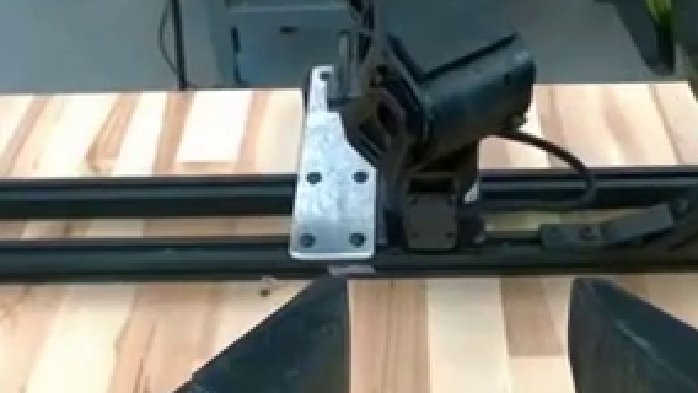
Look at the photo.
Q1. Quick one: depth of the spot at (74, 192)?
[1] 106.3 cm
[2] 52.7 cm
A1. [2]

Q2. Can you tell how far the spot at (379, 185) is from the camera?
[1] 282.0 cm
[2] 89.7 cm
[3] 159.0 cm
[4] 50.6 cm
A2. [4]

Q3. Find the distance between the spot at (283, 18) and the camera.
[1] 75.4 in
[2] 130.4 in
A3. [1]

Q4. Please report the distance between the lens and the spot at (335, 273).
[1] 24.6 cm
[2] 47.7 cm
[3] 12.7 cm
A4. [2]

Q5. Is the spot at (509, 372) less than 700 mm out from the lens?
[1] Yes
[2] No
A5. [1]

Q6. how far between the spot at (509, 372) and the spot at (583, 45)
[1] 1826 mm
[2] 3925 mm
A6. [1]

